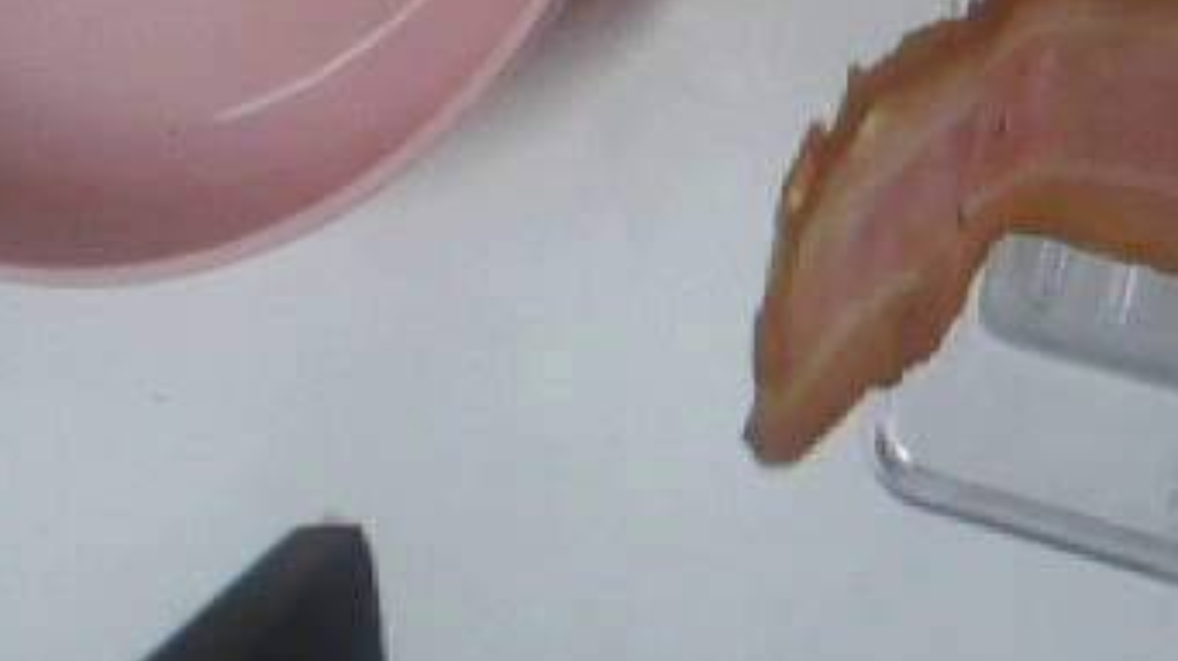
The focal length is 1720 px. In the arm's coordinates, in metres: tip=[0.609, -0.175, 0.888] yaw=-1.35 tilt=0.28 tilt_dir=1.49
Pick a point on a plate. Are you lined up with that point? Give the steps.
Plate: pixel (8, 60)
Spot straight below the gripper: (984, 236)
Gap right in the image ~ -0.169 m
Gap up in the image ~ 0.000 m
Image right, in the arm's axes = (cos(yaw), sin(yaw)) = (cos(-1.35), sin(-1.35)) = (0.219, -0.976)
Image up, in the arm's axes = (-sin(yaw), cos(yaw)) = (0.976, 0.219)
Move = gap right * image right + gap up * image up = -0.169 * (0.219, -0.976) + 0.000 * (0.976, 0.219) = (-0.037, 0.165) m
Target = tip + move = (0.609, -0.175) + (-0.037, 0.165) = (0.572, -0.010) m
Length of the move = sqrt((-0.037)**2 + 0.165**2) = 0.169 m
Lined up (within 0.02 m)? 0.169 >= 0.02, so no
